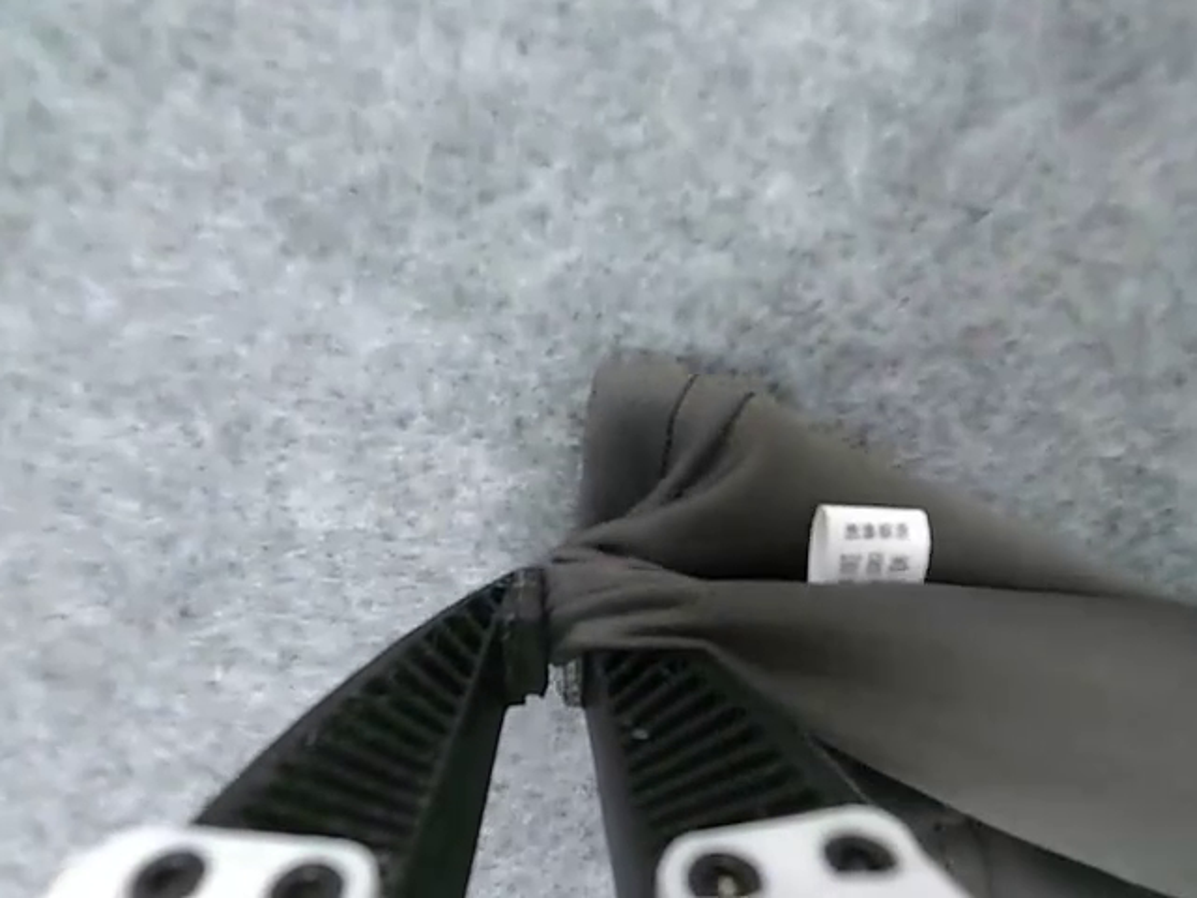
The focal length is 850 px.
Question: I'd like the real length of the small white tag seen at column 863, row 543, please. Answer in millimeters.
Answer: 16

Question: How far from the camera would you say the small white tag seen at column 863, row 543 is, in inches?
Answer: 4.4

